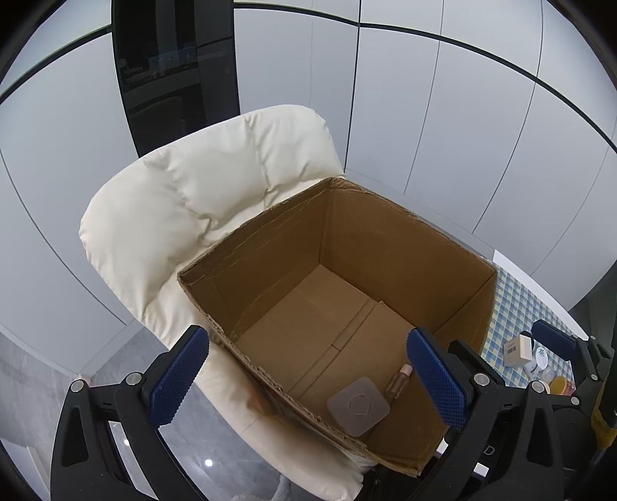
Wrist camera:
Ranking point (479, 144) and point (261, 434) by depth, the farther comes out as point (479, 144).
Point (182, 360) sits 3 inches from the camera.
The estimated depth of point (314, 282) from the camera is 19 inches.
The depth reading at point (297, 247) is 16 inches.
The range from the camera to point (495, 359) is 13 inches.
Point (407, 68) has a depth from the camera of 31 inches.
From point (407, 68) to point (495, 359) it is 48 inches.
